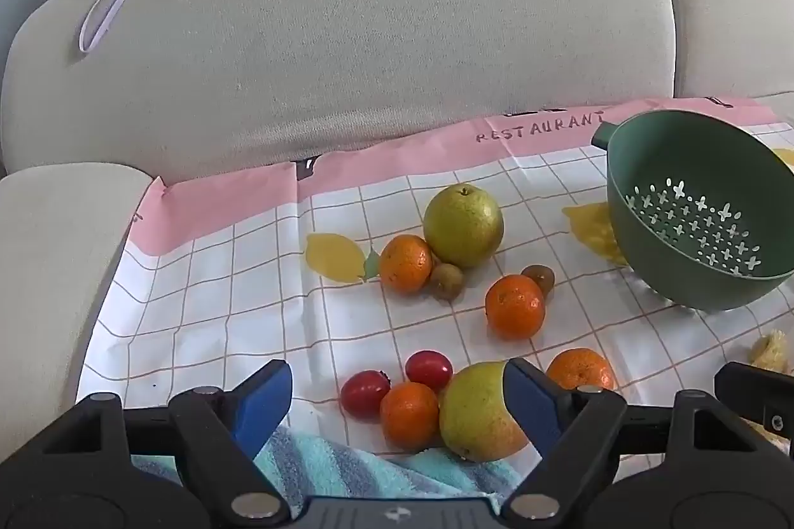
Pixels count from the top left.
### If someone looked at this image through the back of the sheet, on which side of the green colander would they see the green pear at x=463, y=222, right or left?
right

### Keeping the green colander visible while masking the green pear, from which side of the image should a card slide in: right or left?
left

